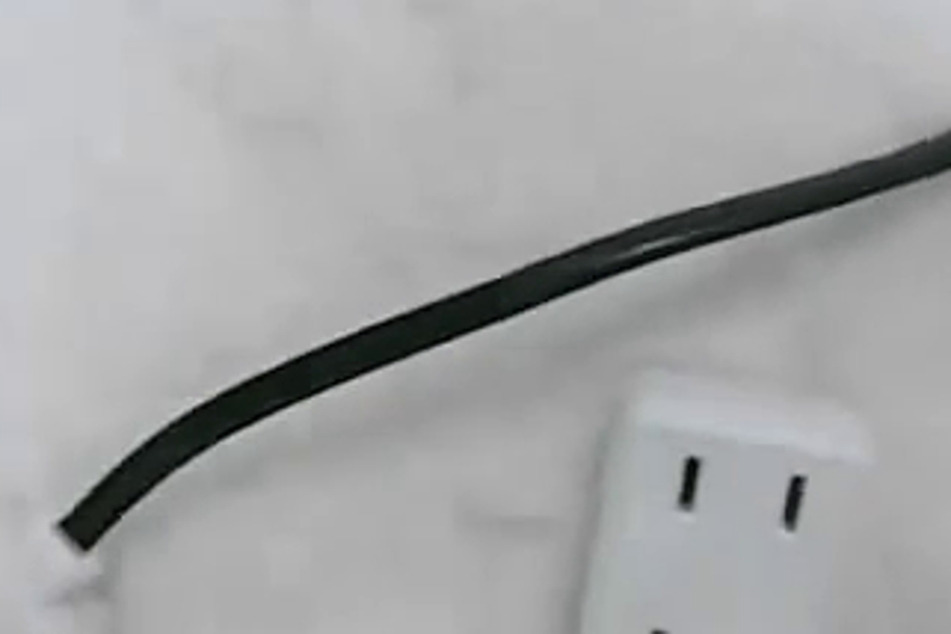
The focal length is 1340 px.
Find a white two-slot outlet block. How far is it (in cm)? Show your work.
Pixel: (721, 508)
Edge pixels: (589, 577), (821, 624)
Span in the image = √((821 - 589)² + (624 - 577)²) = 237 px
True span ≈ 2.9 cm
Distance from the camera = focal length · true span / span in the image = 1340 · 2.9 / 237 = 16.4 cm
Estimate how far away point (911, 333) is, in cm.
15.2
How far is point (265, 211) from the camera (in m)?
0.149
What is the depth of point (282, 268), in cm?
15.1
